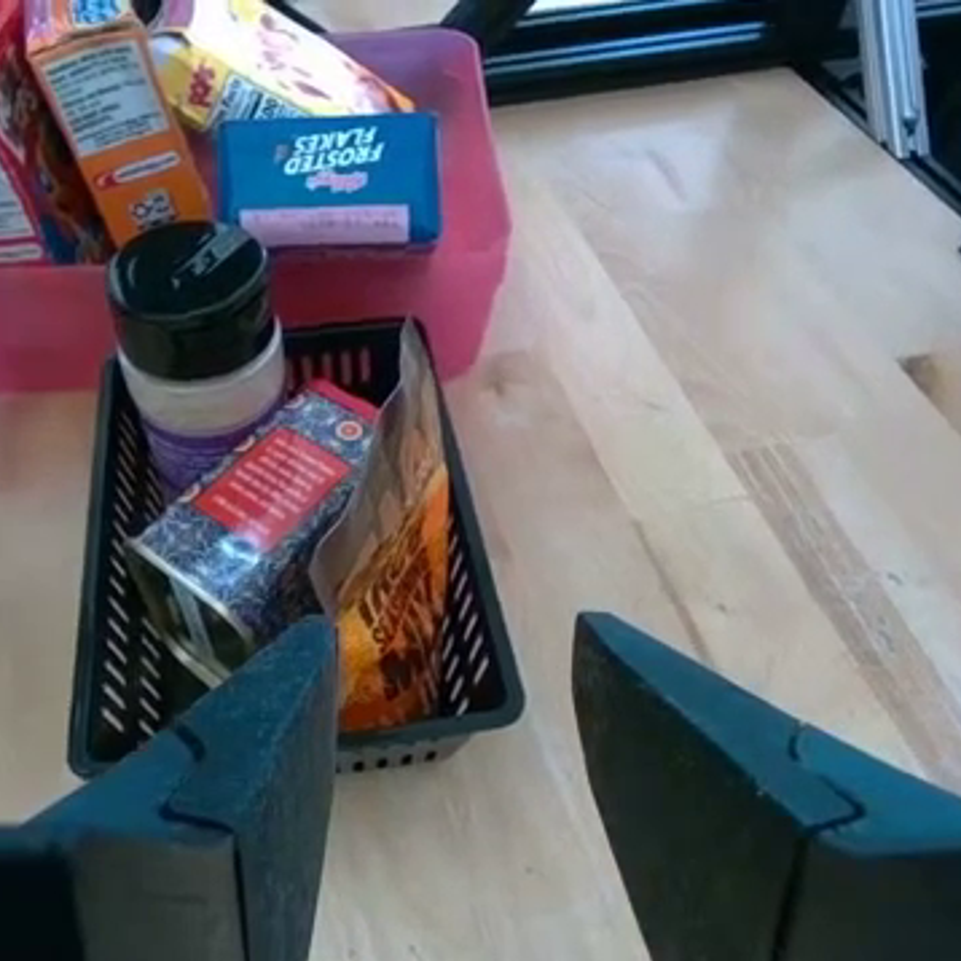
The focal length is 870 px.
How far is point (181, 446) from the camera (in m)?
0.26
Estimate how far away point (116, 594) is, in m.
0.25
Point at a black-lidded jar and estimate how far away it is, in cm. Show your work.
Location: (186, 277)
Endpoints: (178, 225), (222, 457)
Span in the image = √((222 - 178)² + (457 - 225)²) = 236 px
Physical span ≈ 6.6 cm
Distance = focal length × physical span / span in the image = 870 × 6.6 / 236 = 24.3 cm
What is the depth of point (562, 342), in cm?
37.5
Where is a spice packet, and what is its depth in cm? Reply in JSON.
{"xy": [377, 546], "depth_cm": 17.7}
